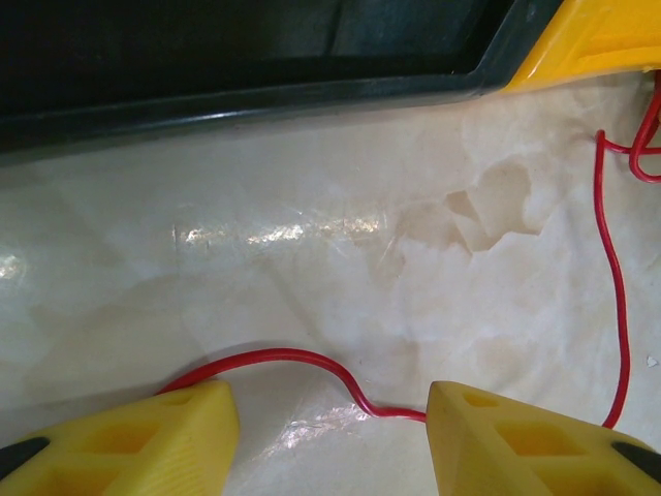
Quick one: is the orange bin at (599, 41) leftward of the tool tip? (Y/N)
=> N
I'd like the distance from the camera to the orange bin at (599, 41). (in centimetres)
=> 9.5
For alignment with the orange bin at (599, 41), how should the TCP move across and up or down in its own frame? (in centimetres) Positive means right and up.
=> [6.4, 7.5]
